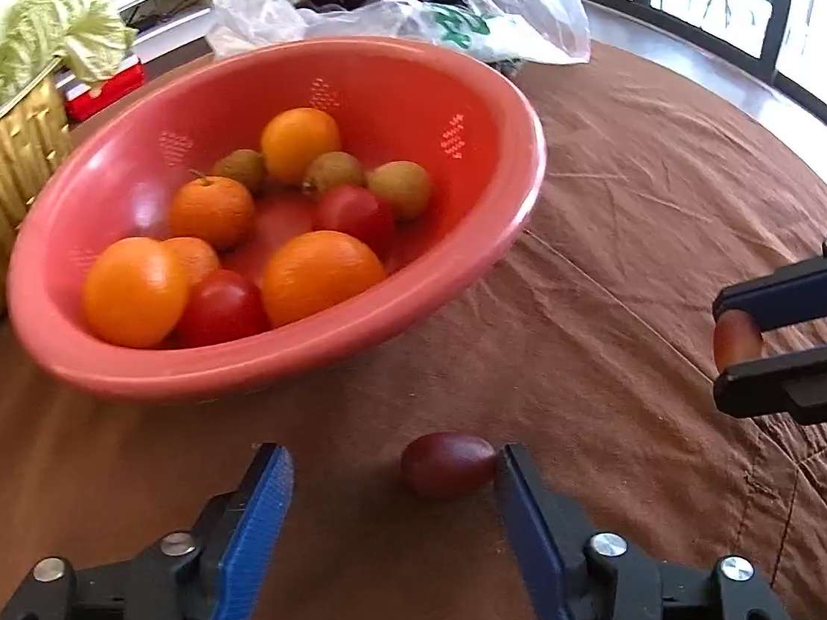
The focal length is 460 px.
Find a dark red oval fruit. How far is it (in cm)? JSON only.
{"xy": [449, 463], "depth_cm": 11.7}
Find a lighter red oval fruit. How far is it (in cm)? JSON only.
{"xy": [737, 341], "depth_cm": 10.5}
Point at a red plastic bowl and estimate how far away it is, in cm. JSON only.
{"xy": [481, 248], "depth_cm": 10.0}
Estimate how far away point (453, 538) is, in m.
0.12
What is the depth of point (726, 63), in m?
1.39
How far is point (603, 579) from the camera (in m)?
0.07
